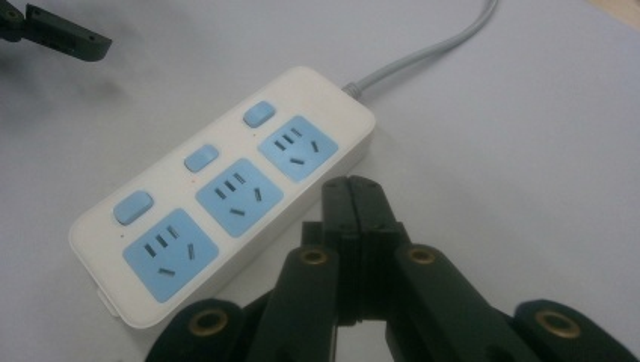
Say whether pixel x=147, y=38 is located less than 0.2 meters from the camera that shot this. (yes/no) No
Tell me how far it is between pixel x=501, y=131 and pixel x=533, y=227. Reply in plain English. My estimate is 0.071 meters.
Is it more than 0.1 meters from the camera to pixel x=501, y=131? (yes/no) Yes
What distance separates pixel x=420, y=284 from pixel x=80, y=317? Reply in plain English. It comes to 0.184 meters.
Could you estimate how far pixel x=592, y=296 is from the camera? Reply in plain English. The depth is 0.181 meters.
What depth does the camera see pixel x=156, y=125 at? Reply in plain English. That's 0.225 meters.
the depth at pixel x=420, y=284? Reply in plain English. About 0.064 meters.
